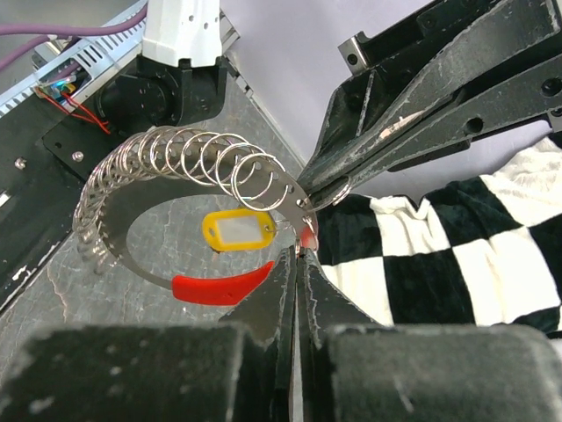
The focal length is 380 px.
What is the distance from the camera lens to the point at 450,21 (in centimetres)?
16.3

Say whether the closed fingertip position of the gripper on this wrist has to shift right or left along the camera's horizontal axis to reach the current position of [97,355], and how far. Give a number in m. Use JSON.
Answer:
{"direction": "left", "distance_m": 0.022}

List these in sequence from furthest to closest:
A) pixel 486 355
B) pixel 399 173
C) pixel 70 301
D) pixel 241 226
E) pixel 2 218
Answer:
pixel 399 173
pixel 70 301
pixel 2 218
pixel 241 226
pixel 486 355

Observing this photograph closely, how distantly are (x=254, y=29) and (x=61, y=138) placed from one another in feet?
1.314

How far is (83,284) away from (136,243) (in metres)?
0.074

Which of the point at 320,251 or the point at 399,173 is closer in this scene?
the point at 320,251

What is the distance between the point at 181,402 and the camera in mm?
30

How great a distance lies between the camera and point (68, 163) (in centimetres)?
40.3

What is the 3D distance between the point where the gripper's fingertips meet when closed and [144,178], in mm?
78

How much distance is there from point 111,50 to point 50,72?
88mm

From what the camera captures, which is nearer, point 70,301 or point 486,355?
point 486,355

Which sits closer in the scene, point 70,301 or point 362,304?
point 70,301

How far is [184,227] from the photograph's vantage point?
0.510 metres

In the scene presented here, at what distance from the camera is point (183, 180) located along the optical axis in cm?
16.8

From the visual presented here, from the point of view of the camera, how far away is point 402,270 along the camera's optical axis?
64.0cm

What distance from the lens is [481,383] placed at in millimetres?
30

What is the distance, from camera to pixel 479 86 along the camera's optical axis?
0.157 meters

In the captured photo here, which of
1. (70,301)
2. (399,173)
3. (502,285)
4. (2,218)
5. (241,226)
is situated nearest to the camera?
(241,226)

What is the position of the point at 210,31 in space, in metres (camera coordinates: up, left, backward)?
(0.173, 0.068, -0.370)

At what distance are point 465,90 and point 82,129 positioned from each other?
0.394 metres

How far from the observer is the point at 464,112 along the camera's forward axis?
15.7cm

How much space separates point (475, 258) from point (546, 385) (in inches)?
25.89

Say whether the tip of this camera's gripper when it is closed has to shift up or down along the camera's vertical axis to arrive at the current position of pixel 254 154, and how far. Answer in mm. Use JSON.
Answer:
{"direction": "up", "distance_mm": 40}

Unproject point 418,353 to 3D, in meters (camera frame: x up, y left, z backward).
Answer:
(-0.012, -0.012, -0.032)

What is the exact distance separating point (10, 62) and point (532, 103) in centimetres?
45.1

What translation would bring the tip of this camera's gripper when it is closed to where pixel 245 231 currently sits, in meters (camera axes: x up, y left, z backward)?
(0.007, 0.023, -0.032)

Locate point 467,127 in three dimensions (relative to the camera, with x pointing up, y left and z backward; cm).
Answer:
(3.7, -8.3, -16.4)
